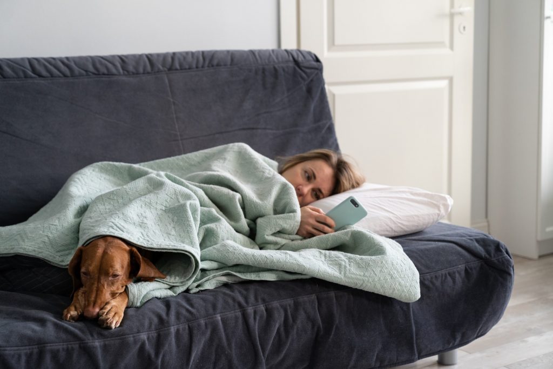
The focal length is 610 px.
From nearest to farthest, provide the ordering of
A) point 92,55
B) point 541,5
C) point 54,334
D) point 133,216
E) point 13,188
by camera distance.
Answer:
point 54,334
point 133,216
point 13,188
point 92,55
point 541,5

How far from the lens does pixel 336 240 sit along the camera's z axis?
1.48 meters

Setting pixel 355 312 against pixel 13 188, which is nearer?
pixel 355 312

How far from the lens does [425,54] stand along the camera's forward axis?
2.73m

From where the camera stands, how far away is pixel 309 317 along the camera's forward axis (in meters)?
1.32

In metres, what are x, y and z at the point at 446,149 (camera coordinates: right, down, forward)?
(0.79, -0.16, 2.84)

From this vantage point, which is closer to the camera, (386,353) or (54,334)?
(54,334)

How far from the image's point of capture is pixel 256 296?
1299 mm

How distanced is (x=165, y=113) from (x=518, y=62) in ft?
5.65

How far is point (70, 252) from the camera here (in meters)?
1.38

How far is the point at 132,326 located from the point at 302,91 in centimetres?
115

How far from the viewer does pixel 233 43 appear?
2.38m

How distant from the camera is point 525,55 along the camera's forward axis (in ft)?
8.95

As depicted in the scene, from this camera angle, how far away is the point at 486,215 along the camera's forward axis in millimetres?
3062

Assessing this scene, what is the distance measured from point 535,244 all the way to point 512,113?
0.61 metres

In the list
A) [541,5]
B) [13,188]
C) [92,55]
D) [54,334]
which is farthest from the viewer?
[541,5]

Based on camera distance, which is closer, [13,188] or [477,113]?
[13,188]

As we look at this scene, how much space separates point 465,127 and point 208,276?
6.22 feet

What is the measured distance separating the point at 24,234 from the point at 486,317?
1150 millimetres

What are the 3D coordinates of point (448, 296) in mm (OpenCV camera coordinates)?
(424, 277, 1507)

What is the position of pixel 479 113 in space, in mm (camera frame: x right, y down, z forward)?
(988, -347, 2969)

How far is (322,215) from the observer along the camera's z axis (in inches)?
61.7

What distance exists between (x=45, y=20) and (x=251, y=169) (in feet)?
3.07
